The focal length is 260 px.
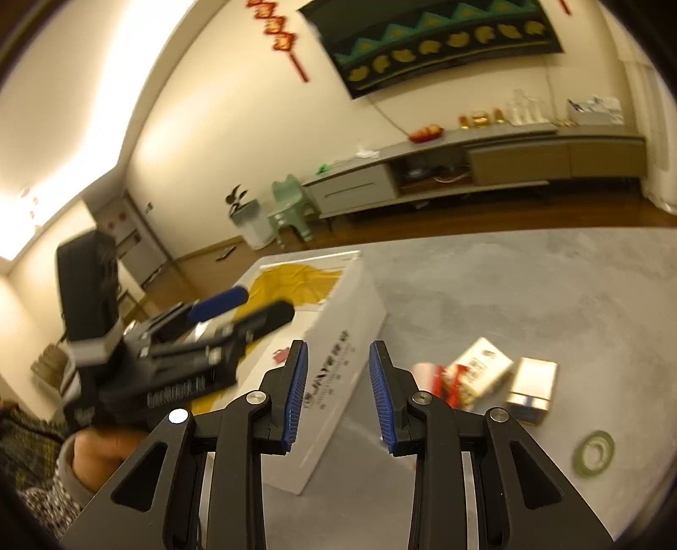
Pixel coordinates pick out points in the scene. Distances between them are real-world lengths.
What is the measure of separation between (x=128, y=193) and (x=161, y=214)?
1438 millimetres

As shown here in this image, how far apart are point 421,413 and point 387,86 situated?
1705mm

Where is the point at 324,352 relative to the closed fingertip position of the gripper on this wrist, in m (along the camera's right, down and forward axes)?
(-0.013, 0.045, 0.157)

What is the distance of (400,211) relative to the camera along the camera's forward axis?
1.781 m

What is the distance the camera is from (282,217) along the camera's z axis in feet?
6.665

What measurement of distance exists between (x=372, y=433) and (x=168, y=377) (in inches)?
9.52

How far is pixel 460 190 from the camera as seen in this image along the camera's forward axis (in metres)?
1.277

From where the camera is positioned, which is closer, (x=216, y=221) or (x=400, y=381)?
(x=400, y=381)

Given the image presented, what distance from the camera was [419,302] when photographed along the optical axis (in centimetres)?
39.9

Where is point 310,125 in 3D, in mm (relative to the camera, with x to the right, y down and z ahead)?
(-190, -1192, 1751)

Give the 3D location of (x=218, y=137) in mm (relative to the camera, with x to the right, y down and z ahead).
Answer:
(-1186, -1462, 2186)

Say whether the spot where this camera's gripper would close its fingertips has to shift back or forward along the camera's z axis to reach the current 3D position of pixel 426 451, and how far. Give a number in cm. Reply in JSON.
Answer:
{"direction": "back", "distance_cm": 7.1}

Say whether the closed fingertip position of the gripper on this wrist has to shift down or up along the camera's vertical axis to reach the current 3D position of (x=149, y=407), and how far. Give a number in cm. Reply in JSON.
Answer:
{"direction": "down", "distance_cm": 2.8}

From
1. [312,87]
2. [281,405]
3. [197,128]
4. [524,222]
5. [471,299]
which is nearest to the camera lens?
[281,405]

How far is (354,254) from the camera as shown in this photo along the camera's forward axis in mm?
355

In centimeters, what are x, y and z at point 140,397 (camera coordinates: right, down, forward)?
(-9.7, 5.8, 9.3)

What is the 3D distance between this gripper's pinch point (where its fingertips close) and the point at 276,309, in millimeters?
56

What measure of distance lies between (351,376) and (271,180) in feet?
7.654

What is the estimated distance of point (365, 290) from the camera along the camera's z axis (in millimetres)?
358

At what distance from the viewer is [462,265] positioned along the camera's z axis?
413mm

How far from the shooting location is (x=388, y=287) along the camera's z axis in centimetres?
46.3

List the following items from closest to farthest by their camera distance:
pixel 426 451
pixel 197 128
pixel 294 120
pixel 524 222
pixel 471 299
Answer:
pixel 426 451 → pixel 471 299 → pixel 524 222 → pixel 294 120 → pixel 197 128

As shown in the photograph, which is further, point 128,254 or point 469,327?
point 128,254

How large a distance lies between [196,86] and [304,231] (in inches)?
78.32

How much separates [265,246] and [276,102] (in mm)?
1395

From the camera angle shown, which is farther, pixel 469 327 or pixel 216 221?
pixel 216 221

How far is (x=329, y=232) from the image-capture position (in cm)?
203.0
